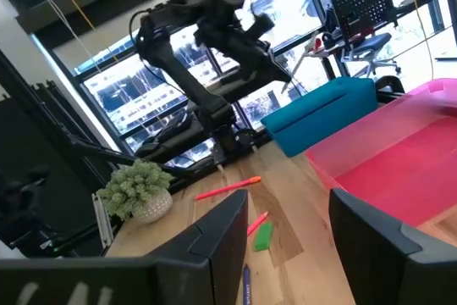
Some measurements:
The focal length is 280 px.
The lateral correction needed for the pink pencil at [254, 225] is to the left.
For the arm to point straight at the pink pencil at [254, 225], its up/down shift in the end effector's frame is 21.4 centimetres down.
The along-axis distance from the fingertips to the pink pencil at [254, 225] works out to 28.5 centimetres.
